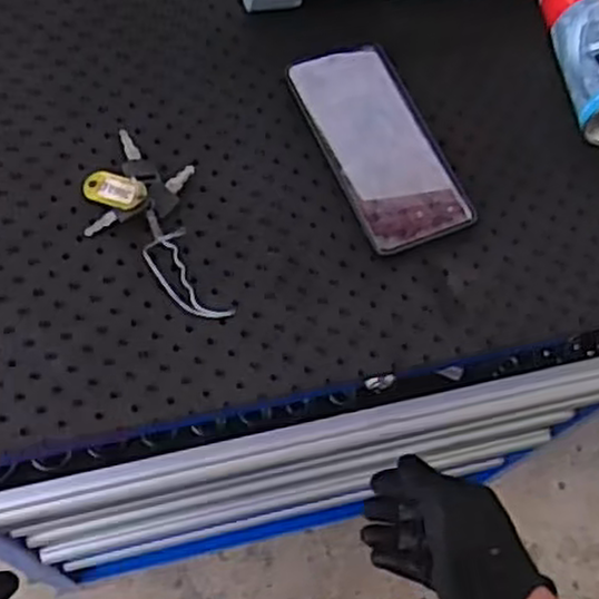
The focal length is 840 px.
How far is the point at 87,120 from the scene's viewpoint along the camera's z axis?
600mm

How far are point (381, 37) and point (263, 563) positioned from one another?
39.72 inches

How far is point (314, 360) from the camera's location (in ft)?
1.798

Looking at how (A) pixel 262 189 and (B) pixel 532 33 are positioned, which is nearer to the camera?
(A) pixel 262 189

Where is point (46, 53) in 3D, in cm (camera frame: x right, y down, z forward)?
(-18.7, -18.1, 61.9)

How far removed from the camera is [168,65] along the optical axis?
2.101 ft

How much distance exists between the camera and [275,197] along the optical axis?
59.5 centimetres

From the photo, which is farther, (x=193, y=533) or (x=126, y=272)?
(x=193, y=533)

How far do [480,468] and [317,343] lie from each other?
2.230 feet

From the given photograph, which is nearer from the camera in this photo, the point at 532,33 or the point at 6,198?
the point at 6,198

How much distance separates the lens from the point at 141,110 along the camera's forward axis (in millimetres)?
613

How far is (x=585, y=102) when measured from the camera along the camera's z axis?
1.984 ft

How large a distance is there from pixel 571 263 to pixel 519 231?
0.043 metres

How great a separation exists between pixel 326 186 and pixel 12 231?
0.718 feet

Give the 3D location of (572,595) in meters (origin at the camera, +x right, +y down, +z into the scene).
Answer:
(0.483, 0.522, 1.484)

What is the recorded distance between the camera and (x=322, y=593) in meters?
1.423

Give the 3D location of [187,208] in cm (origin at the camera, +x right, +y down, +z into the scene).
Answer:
(-7.7, -6.3, 57.8)

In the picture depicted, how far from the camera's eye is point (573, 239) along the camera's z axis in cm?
60.5

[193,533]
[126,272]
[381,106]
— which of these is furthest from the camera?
[193,533]

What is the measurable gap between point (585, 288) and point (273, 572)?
0.992 m

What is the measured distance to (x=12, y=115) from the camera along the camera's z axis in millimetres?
590

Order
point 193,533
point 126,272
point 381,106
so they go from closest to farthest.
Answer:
1. point 126,272
2. point 381,106
3. point 193,533

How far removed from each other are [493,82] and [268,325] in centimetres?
26.3
